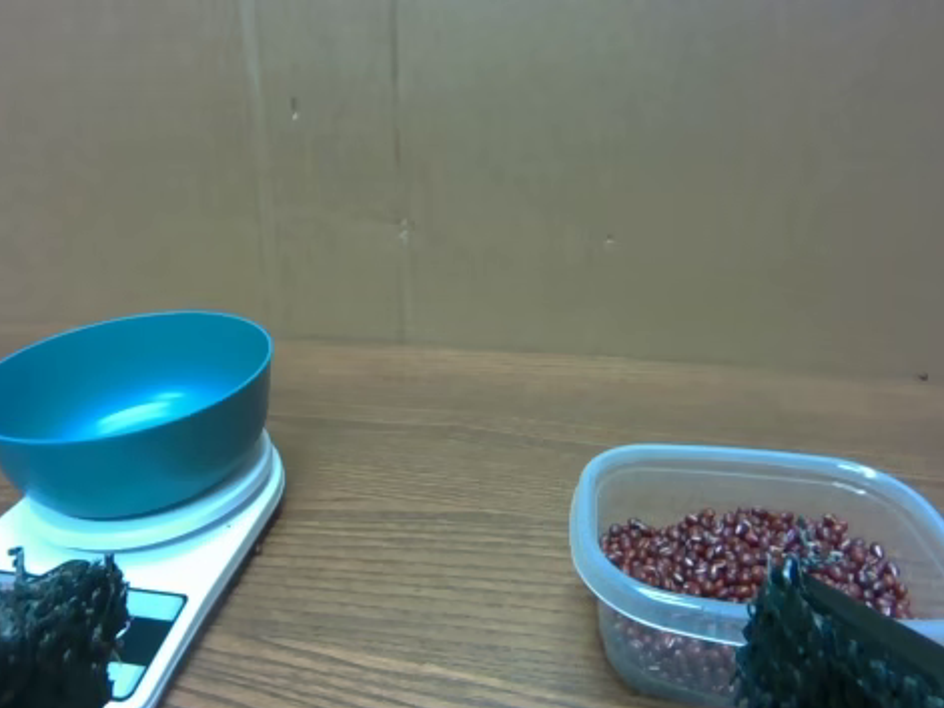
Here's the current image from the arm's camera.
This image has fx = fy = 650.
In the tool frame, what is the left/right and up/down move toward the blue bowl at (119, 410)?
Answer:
Left 0.223 m, down 0.146 m.
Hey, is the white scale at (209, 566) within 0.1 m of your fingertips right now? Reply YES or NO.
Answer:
NO.
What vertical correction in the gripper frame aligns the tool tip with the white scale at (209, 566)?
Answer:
Down 0.170 m.
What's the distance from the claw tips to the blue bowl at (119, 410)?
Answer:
0.413 m.
